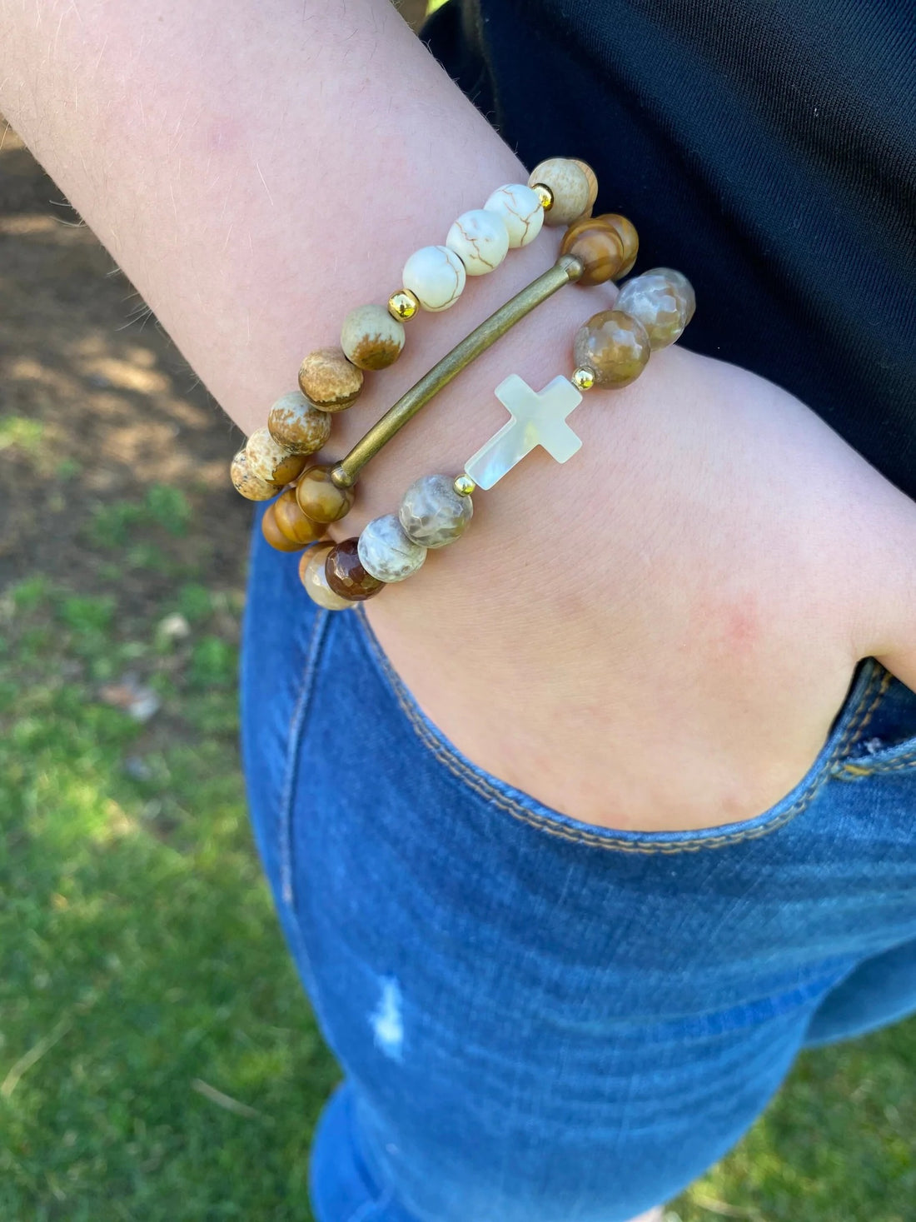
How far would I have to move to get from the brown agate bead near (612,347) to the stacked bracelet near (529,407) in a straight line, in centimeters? 1.3 centimetres
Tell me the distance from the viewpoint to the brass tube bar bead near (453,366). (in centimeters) 17.0 centimetres
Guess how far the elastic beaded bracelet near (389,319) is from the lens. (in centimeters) 16.6 centimetres
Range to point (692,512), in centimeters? 17.5 centimetres
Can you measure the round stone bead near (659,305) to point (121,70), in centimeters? 7.3 centimetres
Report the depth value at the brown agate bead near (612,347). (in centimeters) 16.8 centimetres
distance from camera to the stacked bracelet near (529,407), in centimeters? 17.0 centimetres
